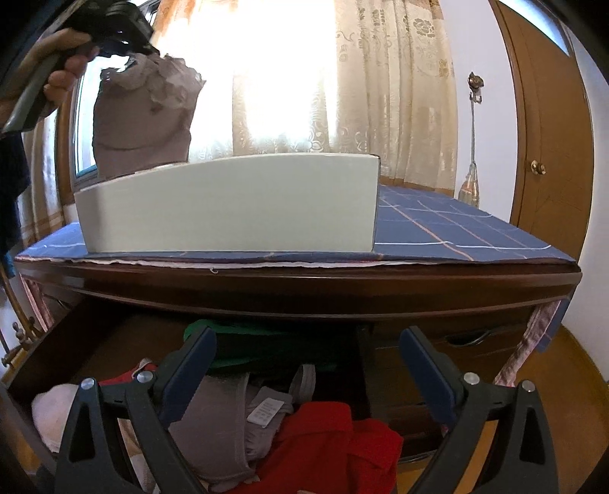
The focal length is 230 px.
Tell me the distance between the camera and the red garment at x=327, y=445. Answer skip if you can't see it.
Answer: 11cm or so.
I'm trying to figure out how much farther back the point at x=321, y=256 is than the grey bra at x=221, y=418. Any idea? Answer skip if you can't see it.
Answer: My estimate is 6cm.
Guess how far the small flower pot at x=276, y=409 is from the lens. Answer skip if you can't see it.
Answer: skip
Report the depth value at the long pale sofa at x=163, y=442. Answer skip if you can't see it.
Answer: skip
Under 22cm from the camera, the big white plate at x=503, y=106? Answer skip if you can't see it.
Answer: skip
